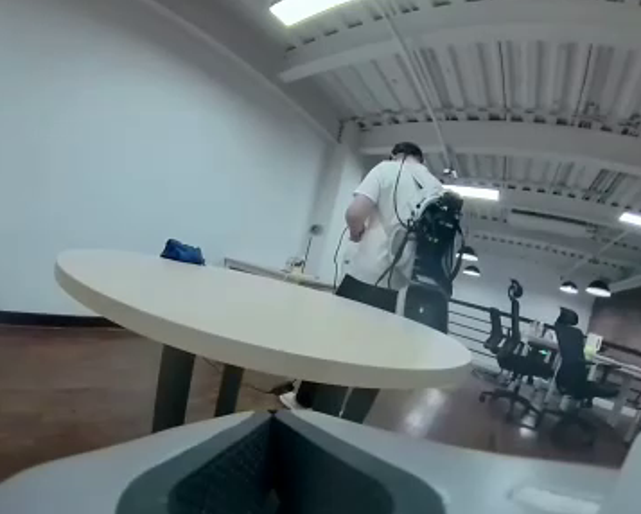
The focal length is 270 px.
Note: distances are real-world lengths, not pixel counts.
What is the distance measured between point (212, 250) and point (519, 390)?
3.269 m

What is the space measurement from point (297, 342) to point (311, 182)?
315.2 cm

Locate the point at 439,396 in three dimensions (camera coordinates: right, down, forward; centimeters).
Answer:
(110.2, 122.2, 220.1)

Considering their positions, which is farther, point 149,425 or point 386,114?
point 386,114

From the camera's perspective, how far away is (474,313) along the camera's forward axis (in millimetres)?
4376

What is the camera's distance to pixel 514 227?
4.393 m

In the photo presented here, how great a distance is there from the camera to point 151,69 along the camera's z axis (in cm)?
156.5

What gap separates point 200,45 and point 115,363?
2.485 meters

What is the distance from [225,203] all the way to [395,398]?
7.210ft

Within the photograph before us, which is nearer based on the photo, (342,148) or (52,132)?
(52,132)

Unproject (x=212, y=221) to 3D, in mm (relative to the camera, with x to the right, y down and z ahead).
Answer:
(-943, -323, 2262)

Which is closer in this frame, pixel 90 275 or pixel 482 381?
pixel 90 275

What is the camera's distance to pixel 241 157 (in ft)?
7.830

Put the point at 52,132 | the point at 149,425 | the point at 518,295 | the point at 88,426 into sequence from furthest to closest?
1. the point at 518,295
2. the point at 52,132
3. the point at 149,425
4. the point at 88,426

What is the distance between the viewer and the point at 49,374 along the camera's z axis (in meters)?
0.843

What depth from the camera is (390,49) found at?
1.832 meters

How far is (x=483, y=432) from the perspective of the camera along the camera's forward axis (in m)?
1.621

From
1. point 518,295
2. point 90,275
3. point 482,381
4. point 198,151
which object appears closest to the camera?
point 90,275

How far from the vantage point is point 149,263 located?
580 mm

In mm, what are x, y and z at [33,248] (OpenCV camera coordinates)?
(-1786, -99, 1144)

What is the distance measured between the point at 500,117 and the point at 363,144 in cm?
162.9

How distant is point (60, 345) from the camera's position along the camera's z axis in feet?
3.665

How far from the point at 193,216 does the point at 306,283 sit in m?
1.104
